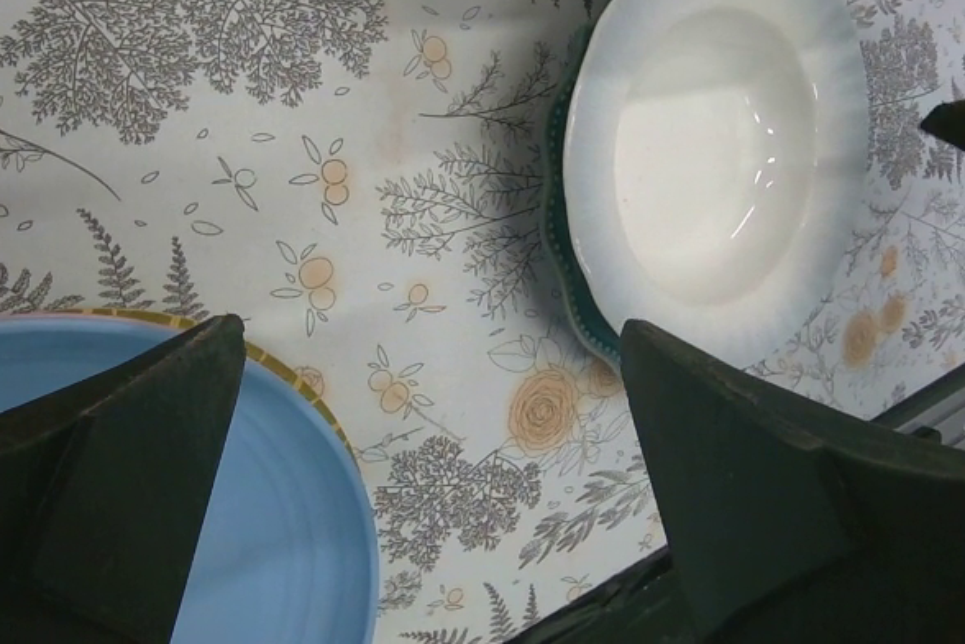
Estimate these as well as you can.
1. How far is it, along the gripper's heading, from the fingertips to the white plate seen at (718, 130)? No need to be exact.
Estimated 154 millimeters.
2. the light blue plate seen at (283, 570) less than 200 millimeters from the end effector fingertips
Yep
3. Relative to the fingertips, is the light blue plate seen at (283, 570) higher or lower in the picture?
The light blue plate seen at (283, 570) is lower in the picture.
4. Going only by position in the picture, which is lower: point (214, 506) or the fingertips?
In the picture, point (214, 506) appears lower than the fingertips.
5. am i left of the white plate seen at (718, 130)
Yep
